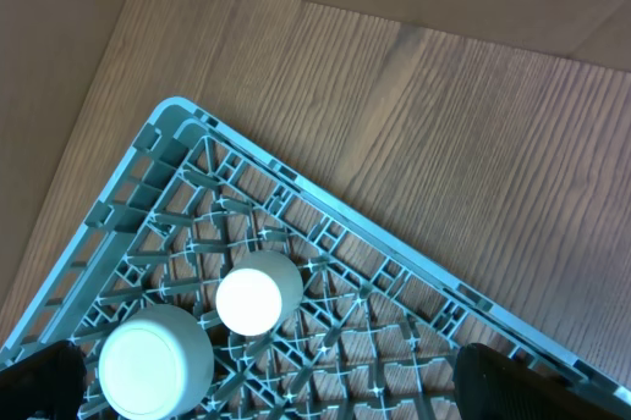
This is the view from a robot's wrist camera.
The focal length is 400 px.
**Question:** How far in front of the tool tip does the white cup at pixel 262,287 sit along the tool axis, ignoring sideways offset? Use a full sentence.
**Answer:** The approach depth from the fingertips to the white cup at pixel 262,287 is about 20.4 centimetres.

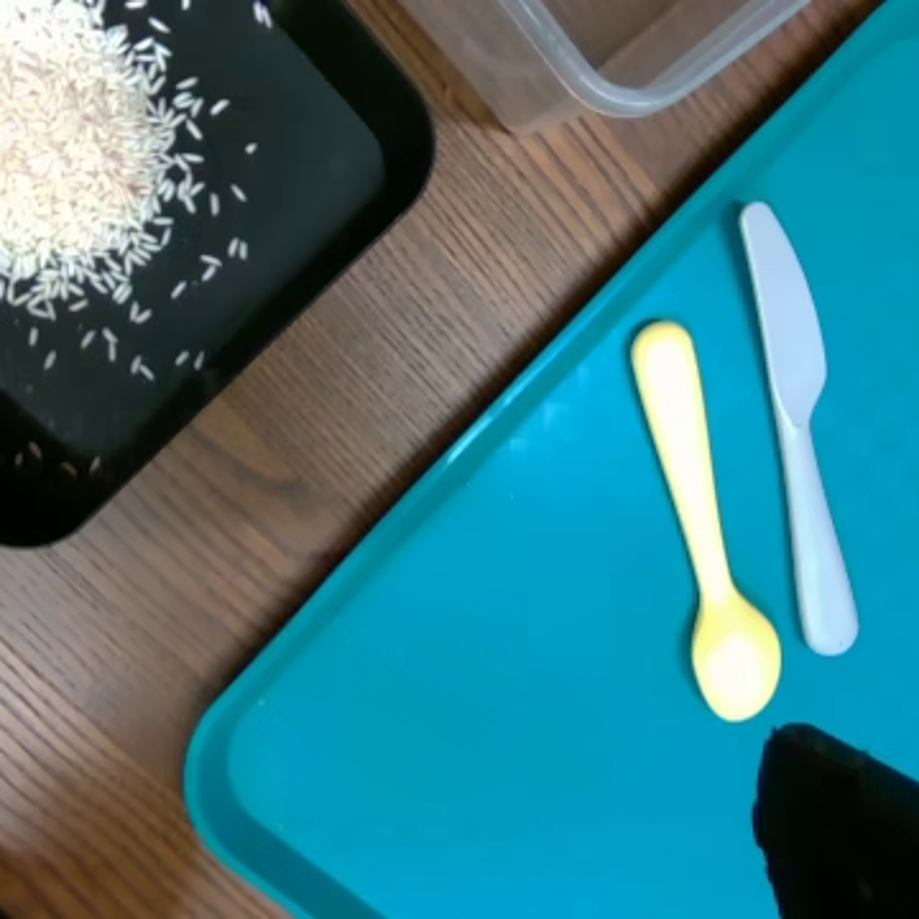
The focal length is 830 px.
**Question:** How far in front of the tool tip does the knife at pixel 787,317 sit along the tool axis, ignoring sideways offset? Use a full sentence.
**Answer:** The approach depth from the fingertips to the knife at pixel 787,317 is about 21.7 centimetres.

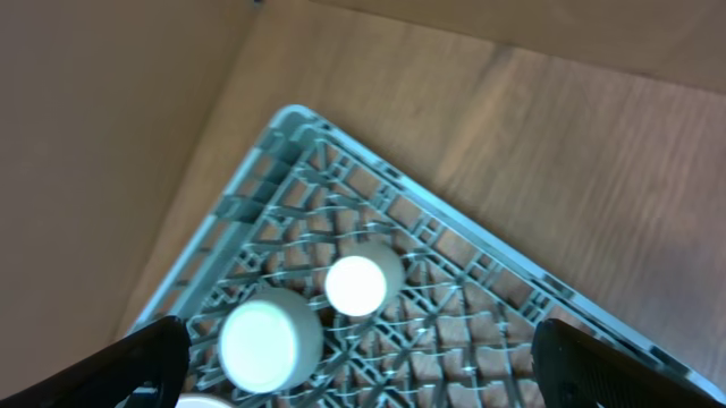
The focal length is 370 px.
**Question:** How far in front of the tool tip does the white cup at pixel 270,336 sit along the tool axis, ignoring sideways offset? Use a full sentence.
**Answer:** The approach depth from the fingertips to the white cup at pixel 270,336 is about 22.9 centimetres.

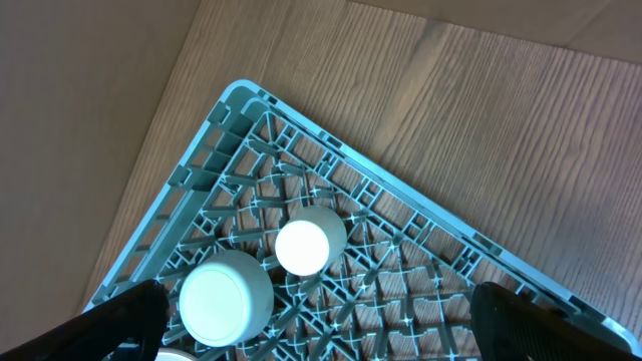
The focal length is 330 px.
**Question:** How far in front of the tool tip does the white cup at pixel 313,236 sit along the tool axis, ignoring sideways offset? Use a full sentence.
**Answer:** The approach depth from the fingertips to the white cup at pixel 313,236 is about 20.4 centimetres.

